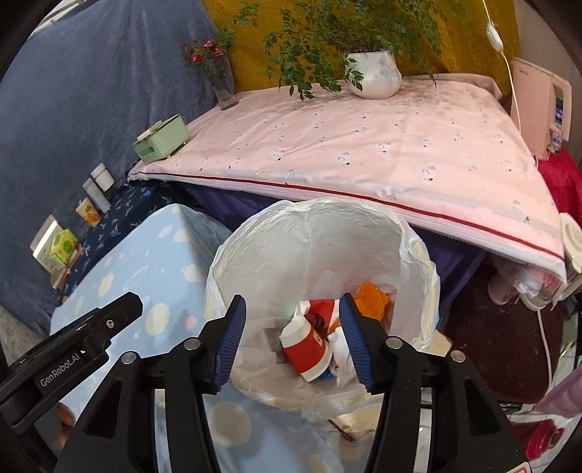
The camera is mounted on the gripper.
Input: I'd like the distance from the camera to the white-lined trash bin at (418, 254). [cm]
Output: 20.1 centimeters
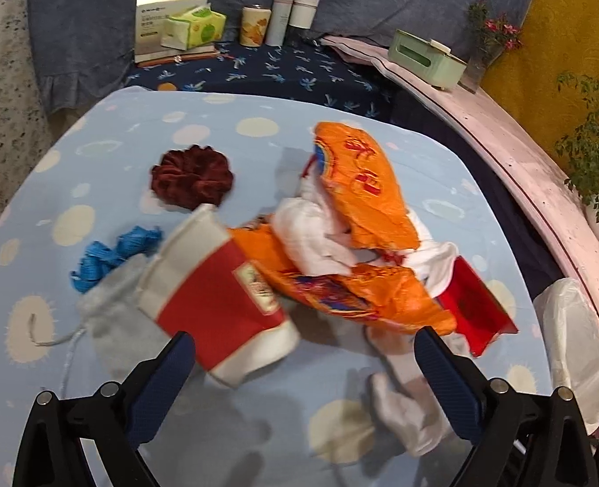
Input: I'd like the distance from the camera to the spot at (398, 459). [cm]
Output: 13.5 centimeters
